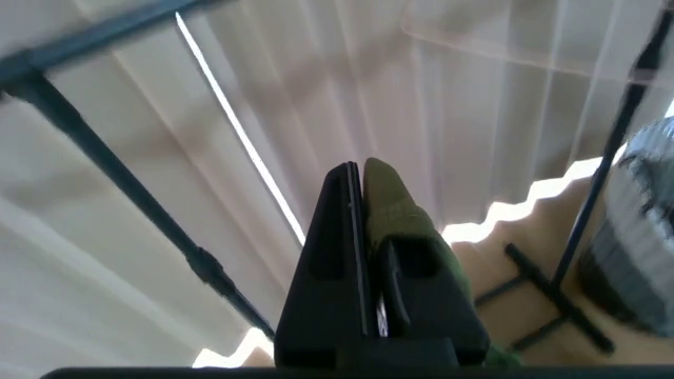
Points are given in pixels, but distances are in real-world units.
Distance (the point at 182,324, the point at 271,62): 81 centimeters
farther from viewpoint the point at 511,118 vs the point at 370,125: the point at 511,118
deeper object, the point at 271,62 vs the point at 182,324: the point at 182,324
the point at 417,147 camera depth: 89 centimeters
depth reading for the point at 399,163: 90 centimeters
the point at 156,191 depth value: 65 centimeters
the point at 511,118 / the point at 156,191 distance: 91 centimeters
